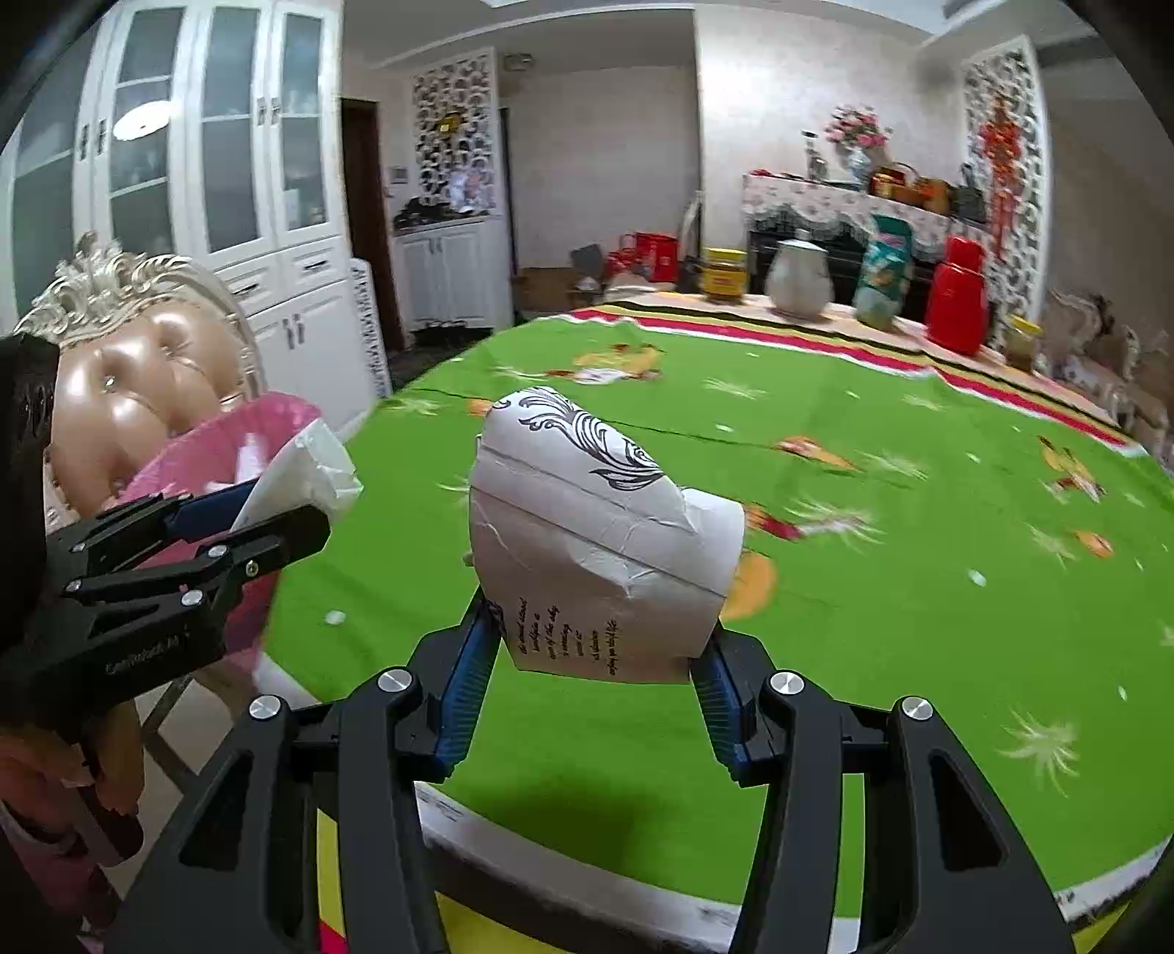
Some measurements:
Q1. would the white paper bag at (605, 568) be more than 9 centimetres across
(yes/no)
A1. No

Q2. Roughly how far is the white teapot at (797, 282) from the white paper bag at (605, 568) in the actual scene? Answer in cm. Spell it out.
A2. Eighty centimetres

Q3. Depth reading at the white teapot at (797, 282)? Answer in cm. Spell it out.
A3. Seventy centimetres

